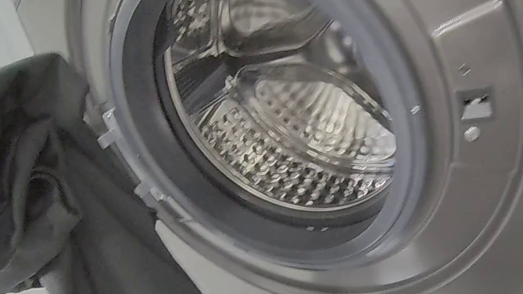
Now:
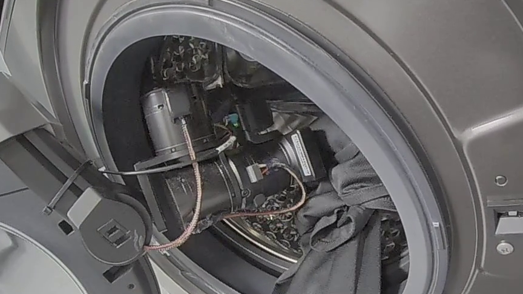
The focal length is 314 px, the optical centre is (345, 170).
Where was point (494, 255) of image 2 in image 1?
[464, 144]
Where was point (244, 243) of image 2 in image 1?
[238, 188]
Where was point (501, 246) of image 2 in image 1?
[469, 132]
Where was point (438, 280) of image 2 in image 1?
[419, 173]
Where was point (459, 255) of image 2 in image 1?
[435, 147]
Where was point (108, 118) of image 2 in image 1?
[125, 53]
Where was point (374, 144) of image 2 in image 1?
[368, 39]
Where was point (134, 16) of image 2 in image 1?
out of view
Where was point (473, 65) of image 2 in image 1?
out of view
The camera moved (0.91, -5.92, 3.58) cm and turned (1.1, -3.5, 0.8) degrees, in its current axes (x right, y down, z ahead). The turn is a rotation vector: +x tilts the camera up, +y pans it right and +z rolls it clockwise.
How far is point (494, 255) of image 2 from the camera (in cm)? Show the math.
Match in image 1: (464, 144)
Lens distortion: too large to triangulate
Depth by eye ≈ 15.4 cm
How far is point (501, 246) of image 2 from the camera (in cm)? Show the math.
Match in image 1: (469, 132)
Lens distortion: too large to triangulate
Depth by eye ≈ 14.8 cm
